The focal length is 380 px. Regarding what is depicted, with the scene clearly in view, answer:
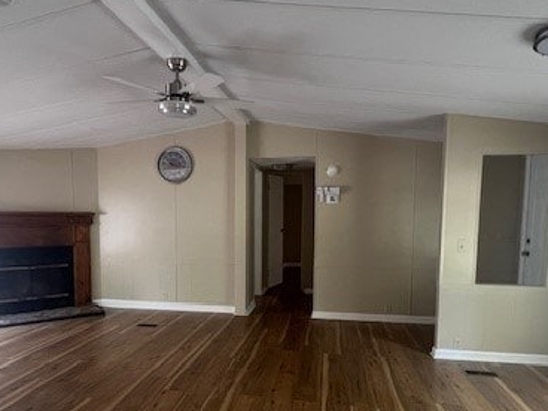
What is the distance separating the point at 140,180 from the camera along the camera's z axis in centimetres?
551

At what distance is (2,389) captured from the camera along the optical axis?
295 cm

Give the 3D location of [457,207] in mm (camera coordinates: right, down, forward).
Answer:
(1790, 31, 3865)

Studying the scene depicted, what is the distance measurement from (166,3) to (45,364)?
10.9 ft

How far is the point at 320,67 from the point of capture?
286cm

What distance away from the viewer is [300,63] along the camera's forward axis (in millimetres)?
2815

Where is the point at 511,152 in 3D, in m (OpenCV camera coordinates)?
(2.27, -0.50, 3.84)

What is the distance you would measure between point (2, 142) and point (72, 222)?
4.34 ft

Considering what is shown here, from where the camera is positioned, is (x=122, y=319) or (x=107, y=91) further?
(x=122, y=319)

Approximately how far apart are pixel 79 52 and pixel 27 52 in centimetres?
32

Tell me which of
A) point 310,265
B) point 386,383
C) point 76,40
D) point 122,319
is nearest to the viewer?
point 76,40

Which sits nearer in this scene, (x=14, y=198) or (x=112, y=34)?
(x=112, y=34)

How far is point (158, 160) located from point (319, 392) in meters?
3.81

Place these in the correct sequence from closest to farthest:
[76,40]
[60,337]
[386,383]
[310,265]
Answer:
[76,40], [386,383], [60,337], [310,265]

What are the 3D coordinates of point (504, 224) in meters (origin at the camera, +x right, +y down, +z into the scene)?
(2.91, 0.25, 5.03)

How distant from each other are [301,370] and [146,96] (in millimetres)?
2973

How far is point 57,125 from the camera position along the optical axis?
432 centimetres

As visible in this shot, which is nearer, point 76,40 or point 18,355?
point 76,40

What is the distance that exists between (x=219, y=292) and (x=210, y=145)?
2.10m

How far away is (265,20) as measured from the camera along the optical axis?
2167 mm

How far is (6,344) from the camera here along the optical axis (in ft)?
13.0

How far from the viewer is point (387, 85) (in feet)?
10.3

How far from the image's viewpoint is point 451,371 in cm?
357
